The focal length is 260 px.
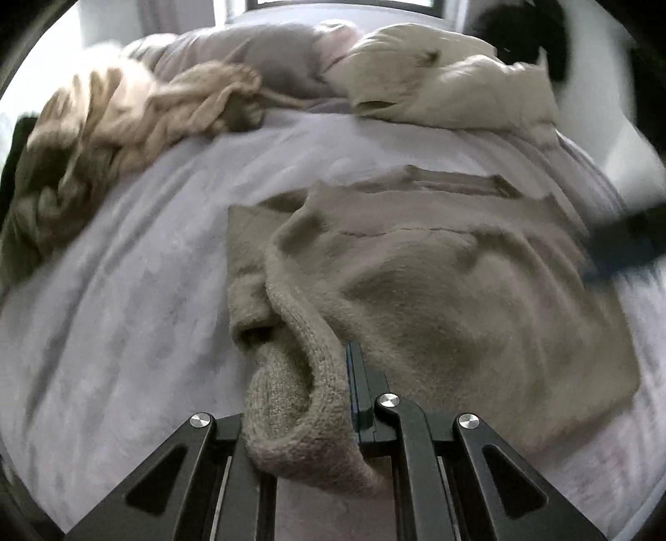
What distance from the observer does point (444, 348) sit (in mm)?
158

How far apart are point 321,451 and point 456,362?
12.5 cm

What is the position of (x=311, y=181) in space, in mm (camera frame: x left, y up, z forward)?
(26, 115, 275)

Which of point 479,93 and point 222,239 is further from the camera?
point 479,93

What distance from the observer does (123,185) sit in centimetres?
29.3

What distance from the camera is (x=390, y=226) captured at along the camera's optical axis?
21.4 cm

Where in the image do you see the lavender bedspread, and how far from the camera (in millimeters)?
[125,312], 186 millimeters

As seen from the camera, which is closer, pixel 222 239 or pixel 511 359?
pixel 511 359

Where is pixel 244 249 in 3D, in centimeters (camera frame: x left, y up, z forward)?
(7.6, 2.9, 20.9)

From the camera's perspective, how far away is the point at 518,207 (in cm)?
23.8

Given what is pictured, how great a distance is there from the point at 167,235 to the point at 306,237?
158 mm

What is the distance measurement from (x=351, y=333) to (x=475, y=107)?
0.438m

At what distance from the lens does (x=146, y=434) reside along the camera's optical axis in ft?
0.427

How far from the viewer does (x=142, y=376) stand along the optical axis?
0.156 meters

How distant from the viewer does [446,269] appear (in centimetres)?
18.5

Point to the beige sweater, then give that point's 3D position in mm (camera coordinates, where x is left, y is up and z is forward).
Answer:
[437, 308], at (-73, -18, 172)

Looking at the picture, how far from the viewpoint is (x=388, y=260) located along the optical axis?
0.187 metres

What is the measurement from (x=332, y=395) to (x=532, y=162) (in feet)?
1.634
